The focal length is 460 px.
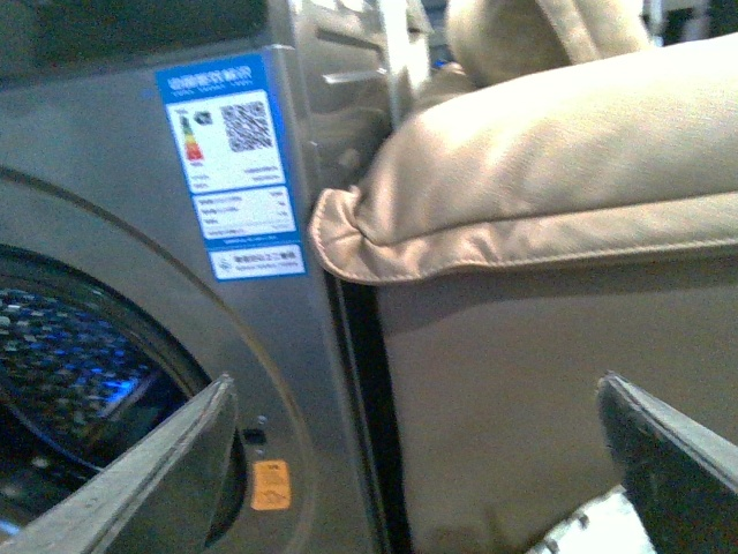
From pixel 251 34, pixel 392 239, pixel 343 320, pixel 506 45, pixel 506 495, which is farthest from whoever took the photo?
pixel 506 45

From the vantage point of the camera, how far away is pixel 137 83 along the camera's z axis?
10.11 inches

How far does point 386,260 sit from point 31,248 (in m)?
0.254

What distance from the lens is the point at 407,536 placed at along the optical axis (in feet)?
1.488

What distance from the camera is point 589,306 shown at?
0.300m

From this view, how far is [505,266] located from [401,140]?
0.357 ft

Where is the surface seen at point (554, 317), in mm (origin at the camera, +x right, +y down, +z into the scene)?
(124, 24, 307)

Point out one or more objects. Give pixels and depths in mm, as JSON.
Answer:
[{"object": "orange sticker", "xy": [270, 486], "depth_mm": 403}, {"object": "blue-white label", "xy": [238, 162], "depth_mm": 269}]

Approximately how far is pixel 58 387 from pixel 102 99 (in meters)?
0.482

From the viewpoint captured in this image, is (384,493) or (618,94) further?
(384,493)

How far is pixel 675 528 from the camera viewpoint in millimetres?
74

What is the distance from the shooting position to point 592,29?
43.6 cm

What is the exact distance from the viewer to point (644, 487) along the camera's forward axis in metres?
0.080

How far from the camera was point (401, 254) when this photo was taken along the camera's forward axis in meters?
0.274

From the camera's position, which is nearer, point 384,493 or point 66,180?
point 66,180

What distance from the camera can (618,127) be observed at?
0.253 m

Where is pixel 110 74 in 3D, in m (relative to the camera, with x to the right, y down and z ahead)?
(-0.146, -0.118, 0.257)

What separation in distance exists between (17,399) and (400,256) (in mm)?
630
